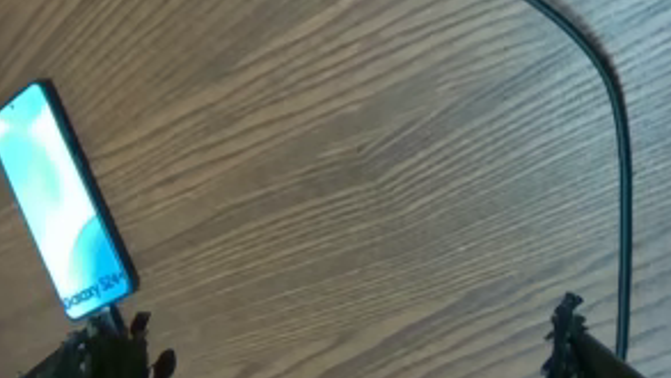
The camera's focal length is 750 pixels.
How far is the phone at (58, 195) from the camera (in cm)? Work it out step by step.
True span ≈ 15.8 cm
Edge pixels: (14, 96), (107, 306)
Span in the image = √((107 - 14)² + (306 - 96)²) = 230 px
Distance from the camera = focal length · true span / span in the image = 750 · 15.8 / 230 = 51.5 cm
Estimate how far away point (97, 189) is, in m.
0.499
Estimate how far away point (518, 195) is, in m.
0.359
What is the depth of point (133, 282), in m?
0.491
